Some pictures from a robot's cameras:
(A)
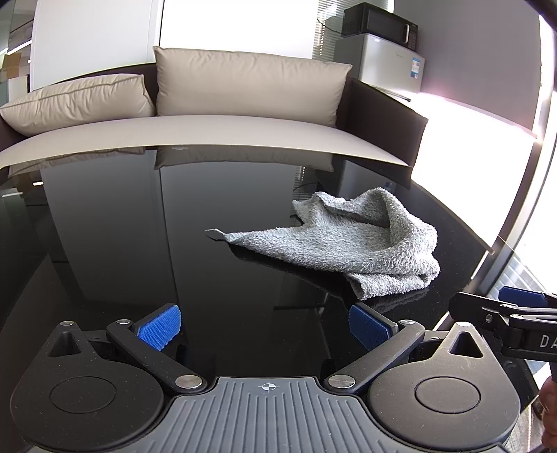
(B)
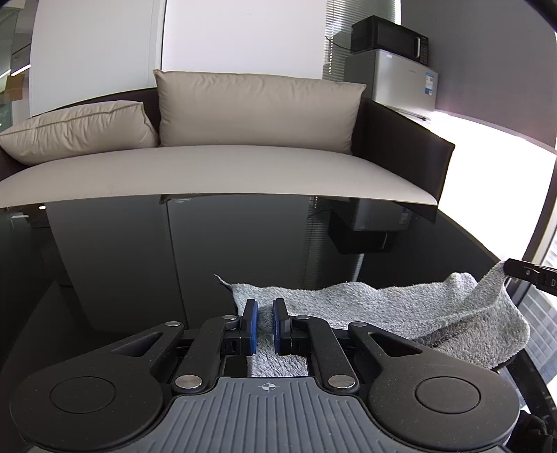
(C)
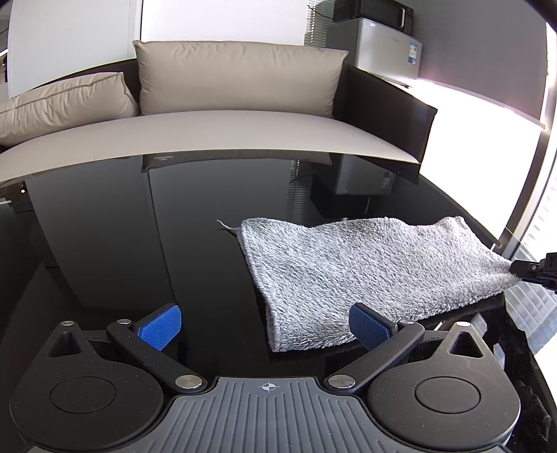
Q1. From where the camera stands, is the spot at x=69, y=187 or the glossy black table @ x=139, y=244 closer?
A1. glossy black table @ x=139, y=244

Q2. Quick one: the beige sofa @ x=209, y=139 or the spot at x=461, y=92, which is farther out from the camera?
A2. spot at x=461, y=92

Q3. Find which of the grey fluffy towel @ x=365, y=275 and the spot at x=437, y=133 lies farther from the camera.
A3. spot at x=437, y=133

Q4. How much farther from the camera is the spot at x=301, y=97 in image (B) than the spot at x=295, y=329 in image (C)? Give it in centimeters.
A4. 86.8

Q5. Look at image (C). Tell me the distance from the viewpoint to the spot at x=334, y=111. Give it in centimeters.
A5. 122.9

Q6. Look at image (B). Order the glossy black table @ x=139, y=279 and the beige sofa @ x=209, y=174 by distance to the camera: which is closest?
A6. glossy black table

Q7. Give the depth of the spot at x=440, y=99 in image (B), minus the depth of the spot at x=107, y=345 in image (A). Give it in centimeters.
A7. 111.5

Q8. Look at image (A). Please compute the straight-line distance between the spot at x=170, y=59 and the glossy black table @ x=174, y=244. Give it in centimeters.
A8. 119.6

